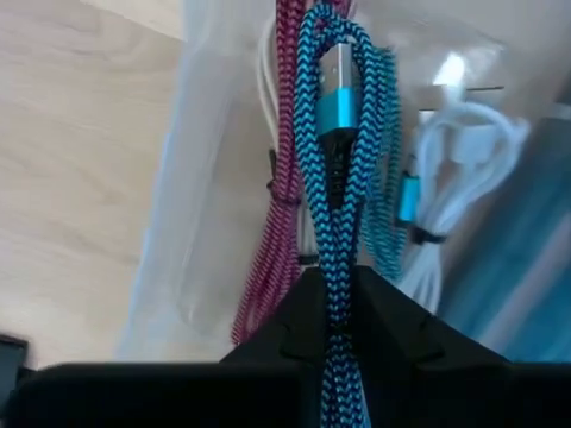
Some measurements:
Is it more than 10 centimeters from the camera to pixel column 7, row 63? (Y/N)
Y
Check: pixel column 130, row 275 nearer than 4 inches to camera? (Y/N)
N
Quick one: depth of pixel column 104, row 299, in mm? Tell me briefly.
Pixel column 104, row 299 lies at roughly 189 millimeters from the camera.
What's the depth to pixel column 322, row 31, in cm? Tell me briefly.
The distance from the camera to pixel column 322, row 31 is 9.9 centimeters.
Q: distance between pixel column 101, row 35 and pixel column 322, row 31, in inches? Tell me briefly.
The distance from pixel column 101, row 35 to pixel column 322, row 31 is 3.7 inches.
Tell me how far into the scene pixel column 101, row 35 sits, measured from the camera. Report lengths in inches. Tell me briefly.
The estimated depth of pixel column 101, row 35 from the camera is 5.7 inches.
